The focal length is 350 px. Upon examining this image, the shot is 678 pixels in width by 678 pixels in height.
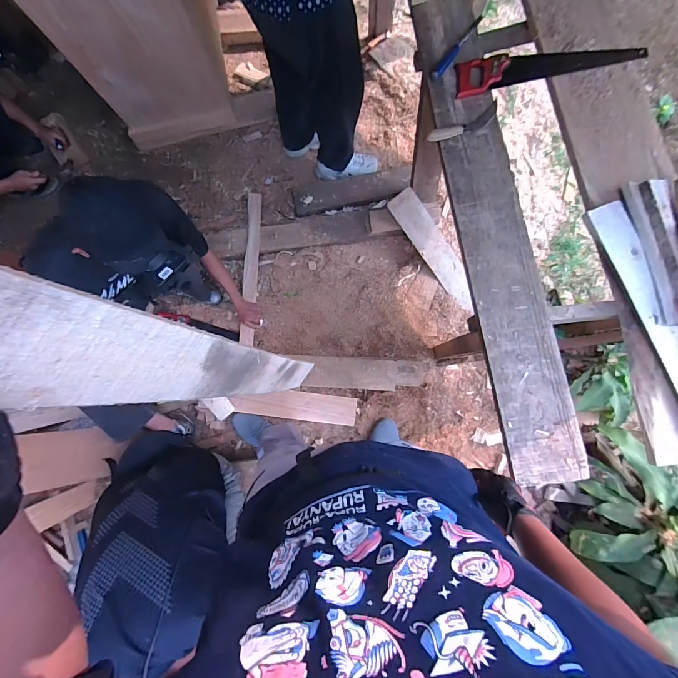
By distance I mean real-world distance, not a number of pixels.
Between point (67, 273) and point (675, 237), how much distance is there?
140.7 cm

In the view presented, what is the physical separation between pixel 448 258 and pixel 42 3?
1.52 m

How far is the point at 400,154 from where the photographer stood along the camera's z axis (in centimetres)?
159.0

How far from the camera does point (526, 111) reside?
79.65 inches

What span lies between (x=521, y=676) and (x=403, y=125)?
1.81 meters

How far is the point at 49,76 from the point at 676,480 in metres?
2.84

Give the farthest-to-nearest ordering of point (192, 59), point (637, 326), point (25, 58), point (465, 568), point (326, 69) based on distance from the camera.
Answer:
point (25, 58) > point (192, 59) > point (326, 69) > point (637, 326) > point (465, 568)

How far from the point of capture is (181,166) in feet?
5.20

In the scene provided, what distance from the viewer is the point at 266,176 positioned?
5.155 ft

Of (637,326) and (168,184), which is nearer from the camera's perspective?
(637,326)

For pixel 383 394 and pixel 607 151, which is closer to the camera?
pixel 607 151

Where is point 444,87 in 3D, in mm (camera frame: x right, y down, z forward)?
(265, -634, 884)

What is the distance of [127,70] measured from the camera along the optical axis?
1224 mm

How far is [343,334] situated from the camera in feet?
4.76

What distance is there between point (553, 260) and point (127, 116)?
2.05m

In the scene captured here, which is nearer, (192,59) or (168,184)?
(192,59)

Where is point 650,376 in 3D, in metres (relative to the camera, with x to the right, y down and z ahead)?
(0.697, 0.083, 0.784)

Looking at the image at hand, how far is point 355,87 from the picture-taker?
1.20 meters

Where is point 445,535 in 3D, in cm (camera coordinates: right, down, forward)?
(8.9, 16.5, 29.5)

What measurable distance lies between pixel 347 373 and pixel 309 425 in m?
0.28

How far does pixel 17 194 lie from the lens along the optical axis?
1.42 m

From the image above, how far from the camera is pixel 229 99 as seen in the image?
142.6cm

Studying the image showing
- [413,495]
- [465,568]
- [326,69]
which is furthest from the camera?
[326,69]
